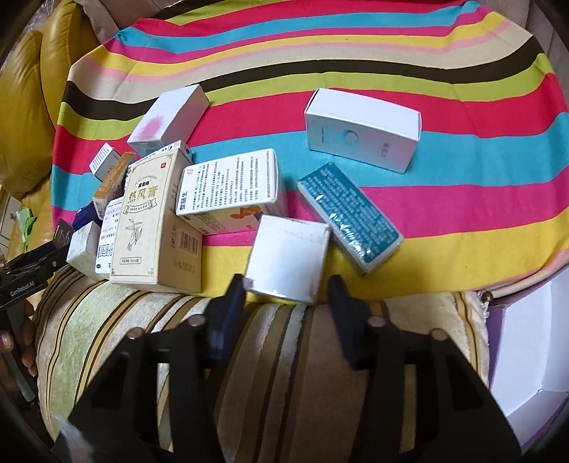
### Planning a pinch grasp: is the small white box located at (288, 258) narrower than the 5 cm finger gap? Format: JSON
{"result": true}

### The long white box located at (363, 130) and the small white box located at (288, 258): which is further from the camera? Format: JSON
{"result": "long white box"}

### How far is the teal box located at (350, 217) from me, looking through this camera, in cm? Format: JSON
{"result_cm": 12.1}

